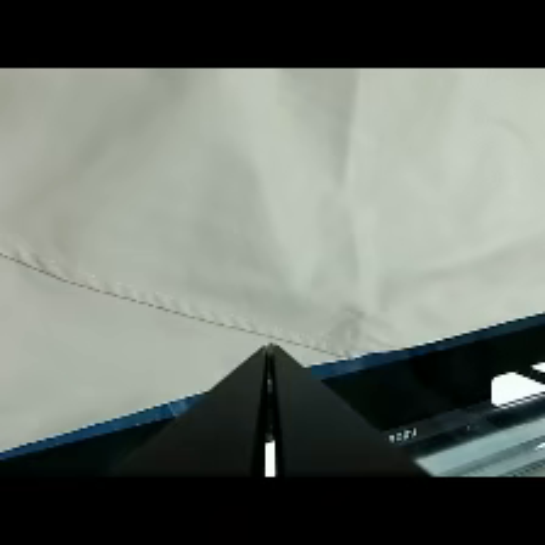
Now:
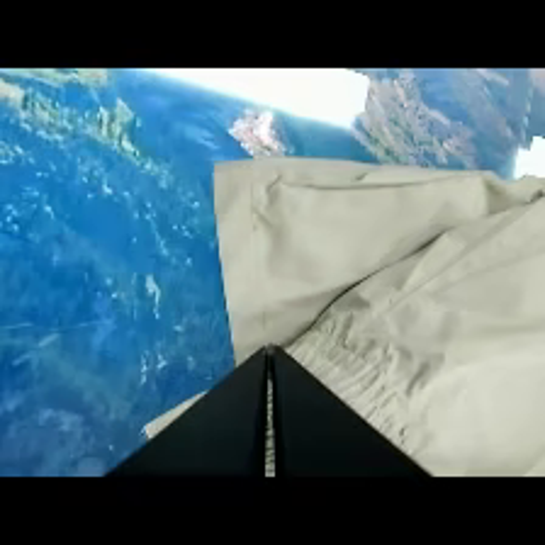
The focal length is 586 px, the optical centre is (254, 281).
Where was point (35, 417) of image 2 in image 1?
out of view
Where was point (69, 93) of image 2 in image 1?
out of view
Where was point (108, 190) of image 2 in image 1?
out of view
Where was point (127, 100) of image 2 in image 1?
out of view
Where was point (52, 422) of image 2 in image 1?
out of view
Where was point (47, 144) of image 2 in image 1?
out of view
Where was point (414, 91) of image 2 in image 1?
out of view
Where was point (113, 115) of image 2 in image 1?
out of view
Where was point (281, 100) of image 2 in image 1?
out of view
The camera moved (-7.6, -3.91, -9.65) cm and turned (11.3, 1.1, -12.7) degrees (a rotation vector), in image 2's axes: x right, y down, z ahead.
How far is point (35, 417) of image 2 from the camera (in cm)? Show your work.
In image 1: out of view, so can't triangulate
Estimated depth: about 29.0 cm
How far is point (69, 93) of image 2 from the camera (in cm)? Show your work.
In image 1: out of view, so can't triangulate
Estimated depth: about 28.4 cm
